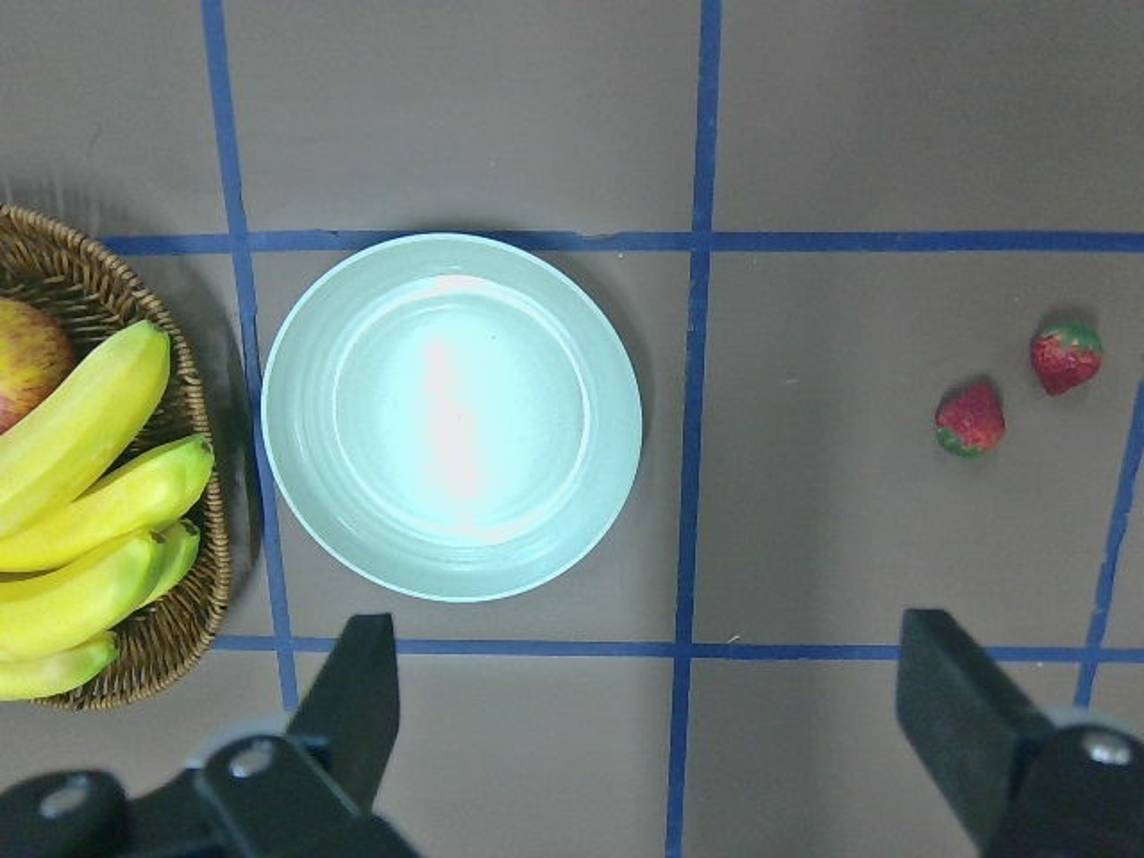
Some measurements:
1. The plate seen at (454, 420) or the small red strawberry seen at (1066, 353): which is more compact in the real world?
small red strawberry
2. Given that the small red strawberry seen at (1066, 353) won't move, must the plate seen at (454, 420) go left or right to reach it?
right
